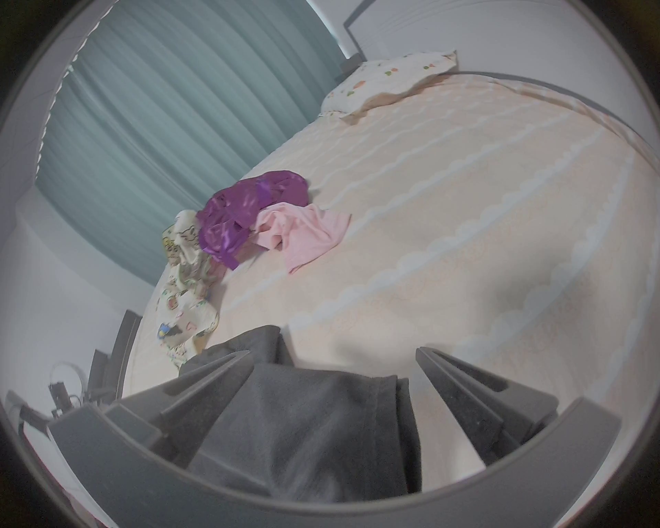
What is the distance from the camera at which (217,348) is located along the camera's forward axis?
0.569 ft

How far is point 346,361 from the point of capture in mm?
122

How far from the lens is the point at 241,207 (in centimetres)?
23.5

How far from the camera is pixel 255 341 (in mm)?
148

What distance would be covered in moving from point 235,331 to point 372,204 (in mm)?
235

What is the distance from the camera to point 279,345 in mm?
152

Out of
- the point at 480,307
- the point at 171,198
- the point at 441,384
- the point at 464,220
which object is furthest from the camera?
the point at 171,198

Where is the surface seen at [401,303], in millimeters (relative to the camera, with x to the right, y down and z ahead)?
(52, 28, 124)

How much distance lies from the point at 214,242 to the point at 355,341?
26.3 centimetres

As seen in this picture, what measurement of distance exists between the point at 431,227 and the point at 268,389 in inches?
7.18

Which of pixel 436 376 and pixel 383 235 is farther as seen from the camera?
pixel 383 235

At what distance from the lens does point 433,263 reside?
12.6 centimetres

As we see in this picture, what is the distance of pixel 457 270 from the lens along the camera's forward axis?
113 mm

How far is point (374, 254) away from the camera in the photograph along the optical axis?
16.2 centimetres

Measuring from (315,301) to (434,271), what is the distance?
4.20 inches

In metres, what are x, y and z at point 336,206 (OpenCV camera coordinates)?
(0.009, -0.080, 0.237)

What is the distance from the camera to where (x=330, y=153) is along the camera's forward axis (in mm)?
367

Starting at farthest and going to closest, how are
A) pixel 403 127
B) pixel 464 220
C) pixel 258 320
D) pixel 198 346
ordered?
1. pixel 403 127
2. pixel 198 346
3. pixel 258 320
4. pixel 464 220

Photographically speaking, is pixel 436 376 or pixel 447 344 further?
pixel 447 344

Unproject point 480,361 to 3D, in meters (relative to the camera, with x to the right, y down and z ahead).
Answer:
(0.087, 0.056, 0.077)

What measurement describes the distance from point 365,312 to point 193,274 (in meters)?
0.318

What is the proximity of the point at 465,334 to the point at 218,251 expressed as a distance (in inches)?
12.49

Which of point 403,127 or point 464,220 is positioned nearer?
point 464,220
